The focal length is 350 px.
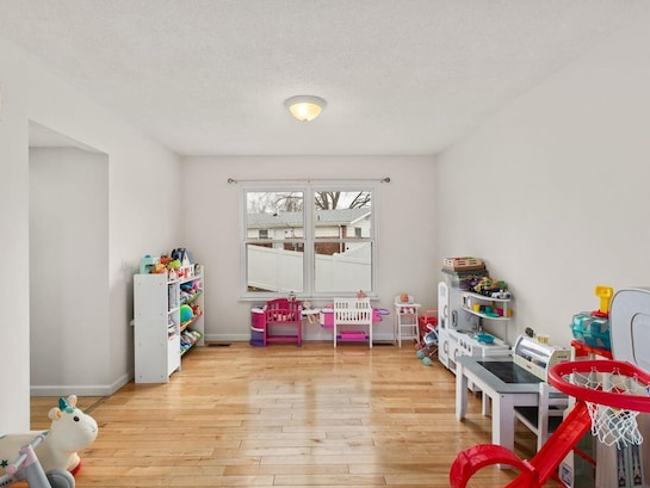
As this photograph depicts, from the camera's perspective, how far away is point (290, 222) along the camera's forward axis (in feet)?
15.9

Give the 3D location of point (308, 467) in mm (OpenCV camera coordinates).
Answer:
(-103, 1352, 2108)

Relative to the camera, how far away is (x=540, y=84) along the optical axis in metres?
2.65

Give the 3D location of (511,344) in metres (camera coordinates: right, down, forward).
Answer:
(1.63, 0.88, 3.12)

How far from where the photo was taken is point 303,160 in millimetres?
4768

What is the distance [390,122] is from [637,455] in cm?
297

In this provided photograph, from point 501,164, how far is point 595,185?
1104 mm

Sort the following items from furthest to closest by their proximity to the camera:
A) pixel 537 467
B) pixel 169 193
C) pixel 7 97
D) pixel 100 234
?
pixel 169 193, pixel 100 234, pixel 7 97, pixel 537 467

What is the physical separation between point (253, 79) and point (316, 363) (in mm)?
2925

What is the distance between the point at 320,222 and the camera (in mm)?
4861

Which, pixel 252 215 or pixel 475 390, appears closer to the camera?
pixel 475 390

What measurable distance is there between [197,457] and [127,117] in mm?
2975

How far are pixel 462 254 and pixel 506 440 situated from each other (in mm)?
2282

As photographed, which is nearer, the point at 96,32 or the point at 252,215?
the point at 96,32

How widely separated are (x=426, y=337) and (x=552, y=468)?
2510 mm

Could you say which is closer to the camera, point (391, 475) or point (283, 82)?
point (391, 475)

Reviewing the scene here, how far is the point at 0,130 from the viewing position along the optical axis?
1.97 metres

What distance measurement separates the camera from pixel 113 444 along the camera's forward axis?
2.33 metres

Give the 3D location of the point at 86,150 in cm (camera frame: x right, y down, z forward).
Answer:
(-208, -81, 298)

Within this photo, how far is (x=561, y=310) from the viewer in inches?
98.2

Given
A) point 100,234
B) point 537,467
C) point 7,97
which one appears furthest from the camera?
point 100,234

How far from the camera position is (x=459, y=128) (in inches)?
147

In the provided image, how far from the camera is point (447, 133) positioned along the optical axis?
12.7 feet
